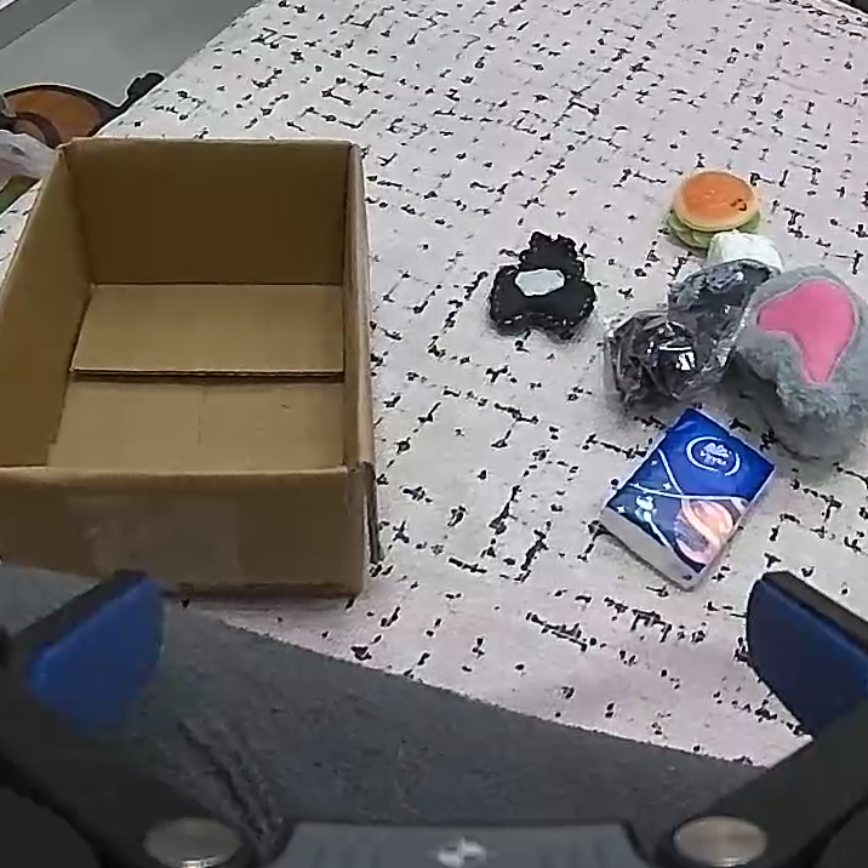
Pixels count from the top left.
Where in the image can you see the patterned bedspread?
(x=709, y=89)

Find the depth of the empty cardboard box seen at (x=177, y=381).
around 44.0 cm

How wide is the blue tissue pack from the gripper's point of view?
around 5.3 cm

